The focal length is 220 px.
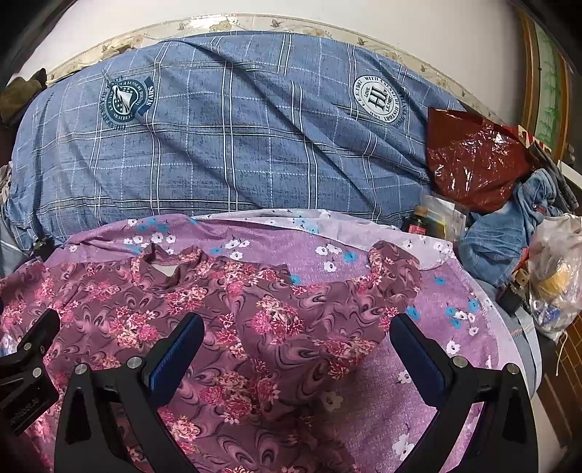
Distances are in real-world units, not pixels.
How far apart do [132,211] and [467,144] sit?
0.729 m

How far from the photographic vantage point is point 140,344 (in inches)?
7.52

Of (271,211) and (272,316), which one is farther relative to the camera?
(271,211)

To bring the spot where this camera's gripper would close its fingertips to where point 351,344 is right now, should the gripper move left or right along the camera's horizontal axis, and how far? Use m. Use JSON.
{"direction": "right", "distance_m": 0.052}

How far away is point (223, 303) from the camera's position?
0.255m

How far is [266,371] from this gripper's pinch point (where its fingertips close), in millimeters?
88

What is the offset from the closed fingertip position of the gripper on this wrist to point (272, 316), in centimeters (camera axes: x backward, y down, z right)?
(-8.1, 2.9, -2.3)

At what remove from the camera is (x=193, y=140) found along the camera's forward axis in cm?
33.2

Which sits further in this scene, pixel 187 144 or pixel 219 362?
pixel 187 144

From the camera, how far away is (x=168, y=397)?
0.062 m

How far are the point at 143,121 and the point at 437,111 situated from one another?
0.619 meters

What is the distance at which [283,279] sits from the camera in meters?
0.293

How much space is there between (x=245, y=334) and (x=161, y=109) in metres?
0.410

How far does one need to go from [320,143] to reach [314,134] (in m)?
0.022

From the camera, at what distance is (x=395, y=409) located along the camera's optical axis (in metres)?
0.162

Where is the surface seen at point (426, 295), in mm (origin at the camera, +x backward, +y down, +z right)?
(-296, 71, 202)

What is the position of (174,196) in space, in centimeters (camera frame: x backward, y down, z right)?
(-35.7, -9.7, -22.1)

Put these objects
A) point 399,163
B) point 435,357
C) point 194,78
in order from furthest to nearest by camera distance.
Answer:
point 399,163 > point 194,78 > point 435,357

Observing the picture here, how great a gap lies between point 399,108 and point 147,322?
63.0cm

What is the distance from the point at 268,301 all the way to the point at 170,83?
0.430 m

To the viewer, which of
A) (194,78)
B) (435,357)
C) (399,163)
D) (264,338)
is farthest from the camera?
(399,163)

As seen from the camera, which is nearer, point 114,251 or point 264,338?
point 264,338

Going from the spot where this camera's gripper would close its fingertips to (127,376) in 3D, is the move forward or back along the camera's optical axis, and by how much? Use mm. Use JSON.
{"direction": "back", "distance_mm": 77}

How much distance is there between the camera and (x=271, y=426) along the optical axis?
0.148m

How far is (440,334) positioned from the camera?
0.239 metres

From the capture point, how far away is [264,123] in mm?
355

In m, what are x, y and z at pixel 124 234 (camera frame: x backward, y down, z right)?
(-0.325, -0.027, -0.316)
